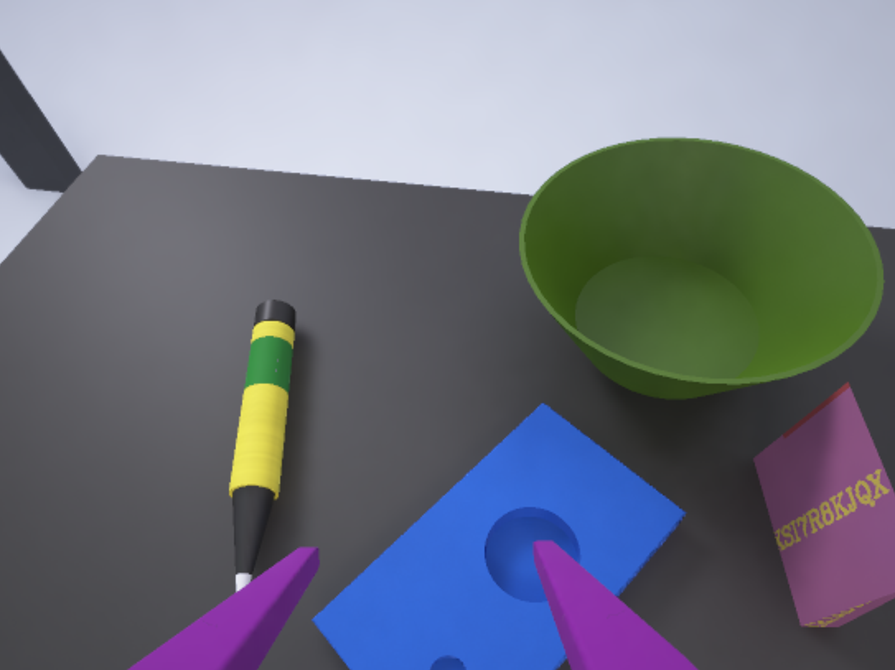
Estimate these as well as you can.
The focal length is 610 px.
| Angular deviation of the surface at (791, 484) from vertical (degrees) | 12° |
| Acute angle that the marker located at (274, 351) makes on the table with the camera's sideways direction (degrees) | 86° |
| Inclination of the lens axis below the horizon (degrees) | 52° |
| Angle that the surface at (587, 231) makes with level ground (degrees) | 63° |
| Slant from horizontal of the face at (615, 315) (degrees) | 0° |
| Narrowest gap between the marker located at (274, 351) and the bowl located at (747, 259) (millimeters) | 101 millimeters |
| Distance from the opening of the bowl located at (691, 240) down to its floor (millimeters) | 43 millimeters |
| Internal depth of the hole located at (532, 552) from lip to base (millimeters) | 9 millimeters |
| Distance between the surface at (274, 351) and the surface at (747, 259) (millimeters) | 195 millimeters |
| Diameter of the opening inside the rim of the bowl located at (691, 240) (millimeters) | 116 millimeters |
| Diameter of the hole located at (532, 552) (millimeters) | 30 millimeters |
